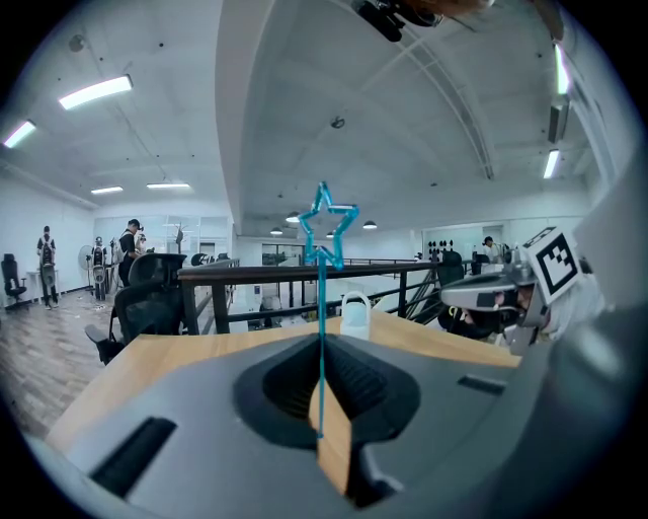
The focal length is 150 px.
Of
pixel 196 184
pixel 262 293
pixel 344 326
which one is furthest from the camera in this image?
pixel 262 293

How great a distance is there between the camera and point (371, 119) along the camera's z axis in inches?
82.81

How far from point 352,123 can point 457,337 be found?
3324mm

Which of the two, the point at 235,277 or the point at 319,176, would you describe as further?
the point at 319,176

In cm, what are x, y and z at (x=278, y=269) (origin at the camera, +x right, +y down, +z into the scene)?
(-22.0, 5.2, 73.6)

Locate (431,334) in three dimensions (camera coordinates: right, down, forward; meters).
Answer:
(0.453, 0.315, 0.521)

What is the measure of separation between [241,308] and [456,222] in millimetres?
7456

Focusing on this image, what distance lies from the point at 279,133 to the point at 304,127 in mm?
501

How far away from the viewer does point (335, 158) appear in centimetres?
331.7

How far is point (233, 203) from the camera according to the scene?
2660mm

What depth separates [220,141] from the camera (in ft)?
3.429

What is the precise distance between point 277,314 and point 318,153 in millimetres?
3619

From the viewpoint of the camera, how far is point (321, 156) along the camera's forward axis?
3.232 meters

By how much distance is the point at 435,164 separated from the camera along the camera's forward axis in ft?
10.326

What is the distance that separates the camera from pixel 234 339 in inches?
19.55

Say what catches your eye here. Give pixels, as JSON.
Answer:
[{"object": "star stick", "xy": [322, 304]}]

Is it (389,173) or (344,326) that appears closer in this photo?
(344,326)

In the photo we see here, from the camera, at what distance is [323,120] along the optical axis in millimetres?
2185
